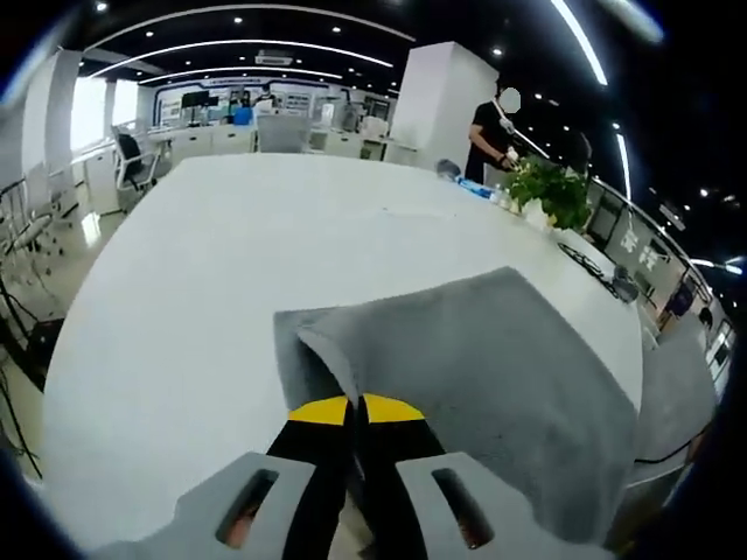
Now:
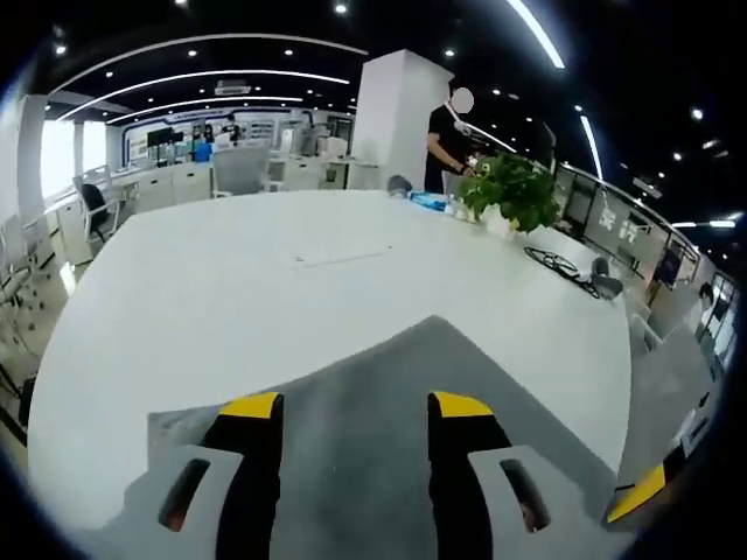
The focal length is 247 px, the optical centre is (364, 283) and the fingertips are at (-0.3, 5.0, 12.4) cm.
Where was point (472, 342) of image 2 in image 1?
[541, 294]
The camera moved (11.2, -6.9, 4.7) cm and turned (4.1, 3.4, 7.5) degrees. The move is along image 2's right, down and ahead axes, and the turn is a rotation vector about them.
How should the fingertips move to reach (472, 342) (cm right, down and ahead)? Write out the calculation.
Same point in image 1: (541, 294)
Lens distortion: too large to triangulate
Estimated depth ≈ 30.0 cm
Right of the camera ≈ 14.4 cm
Down from the camera ≈ 7.9 cm
From the fingertips = (right, down, depth) - fingertips = (14.4, 7.9, 30.0) - (-0.3, 5.0, 12.4) = (14.7, 2.9, 17.6) cm
Between the fingers? no
